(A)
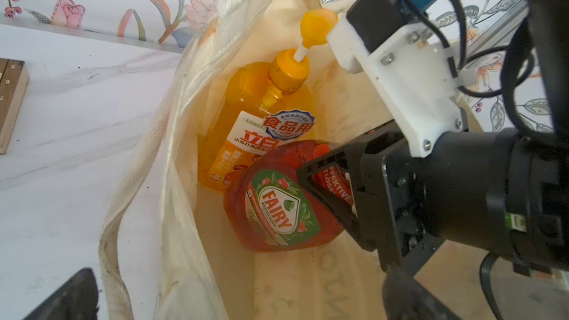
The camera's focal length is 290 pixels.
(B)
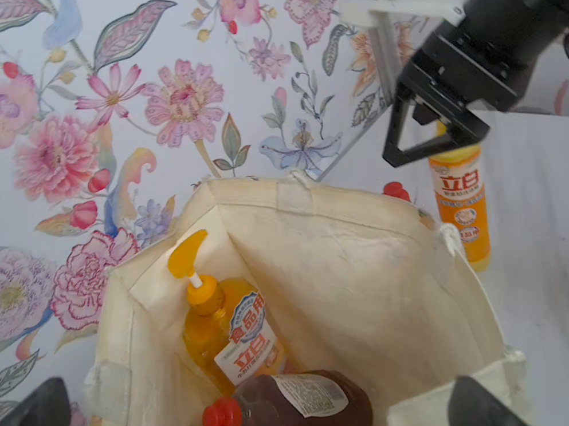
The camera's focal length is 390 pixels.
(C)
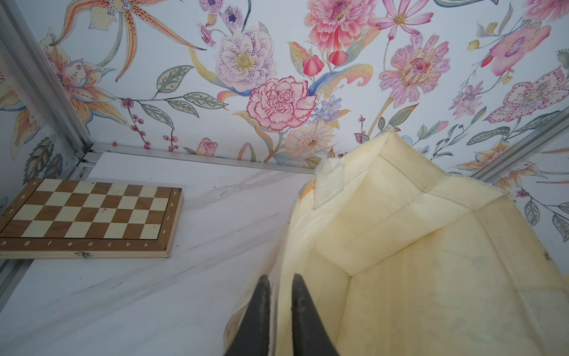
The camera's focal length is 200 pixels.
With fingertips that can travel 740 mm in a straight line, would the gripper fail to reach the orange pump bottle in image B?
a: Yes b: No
b
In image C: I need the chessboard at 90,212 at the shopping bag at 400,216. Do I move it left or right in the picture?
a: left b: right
b
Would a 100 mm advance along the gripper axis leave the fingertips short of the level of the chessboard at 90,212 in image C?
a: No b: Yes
b
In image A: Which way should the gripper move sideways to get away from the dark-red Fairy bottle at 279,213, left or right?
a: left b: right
a
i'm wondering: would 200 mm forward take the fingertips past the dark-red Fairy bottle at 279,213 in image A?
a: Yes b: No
a
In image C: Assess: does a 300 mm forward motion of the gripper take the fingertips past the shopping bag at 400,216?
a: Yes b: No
a
